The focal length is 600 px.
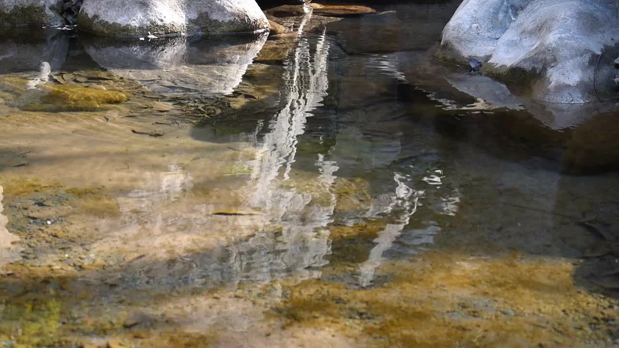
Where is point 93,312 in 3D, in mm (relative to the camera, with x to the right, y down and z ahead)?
(-884, 569, 2461)

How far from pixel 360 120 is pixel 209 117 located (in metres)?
1.30

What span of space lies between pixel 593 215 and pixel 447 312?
150cm

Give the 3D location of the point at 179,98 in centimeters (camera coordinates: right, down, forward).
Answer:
(-123, -71, 567)

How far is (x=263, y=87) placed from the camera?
624 cm

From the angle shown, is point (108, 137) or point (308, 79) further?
point (308, 79)

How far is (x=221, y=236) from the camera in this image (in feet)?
10.3

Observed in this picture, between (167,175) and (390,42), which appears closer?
(167,175)

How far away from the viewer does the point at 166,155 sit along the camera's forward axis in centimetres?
422

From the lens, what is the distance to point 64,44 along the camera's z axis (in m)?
8.43

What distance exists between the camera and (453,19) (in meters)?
8.10

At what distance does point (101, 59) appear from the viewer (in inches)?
293

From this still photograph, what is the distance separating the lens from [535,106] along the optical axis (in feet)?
19.5

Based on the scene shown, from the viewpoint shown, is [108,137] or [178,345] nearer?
[178,345]

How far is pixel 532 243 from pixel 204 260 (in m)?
1.71

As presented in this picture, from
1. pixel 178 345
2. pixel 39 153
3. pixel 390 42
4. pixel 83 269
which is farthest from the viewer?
pixel 390 42

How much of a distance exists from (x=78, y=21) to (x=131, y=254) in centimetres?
767

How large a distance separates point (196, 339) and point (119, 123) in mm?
2995

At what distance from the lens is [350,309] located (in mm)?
2545

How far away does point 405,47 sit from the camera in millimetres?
8805

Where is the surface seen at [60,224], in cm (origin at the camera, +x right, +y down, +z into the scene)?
(-131, 27, 316)

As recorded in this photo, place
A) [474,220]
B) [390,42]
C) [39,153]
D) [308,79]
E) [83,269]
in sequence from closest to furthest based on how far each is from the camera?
1. [83,269]
2. [474,220]
3. [39,153]
4. [308,79]
5. [390,42]

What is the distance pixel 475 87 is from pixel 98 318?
17.0 feet
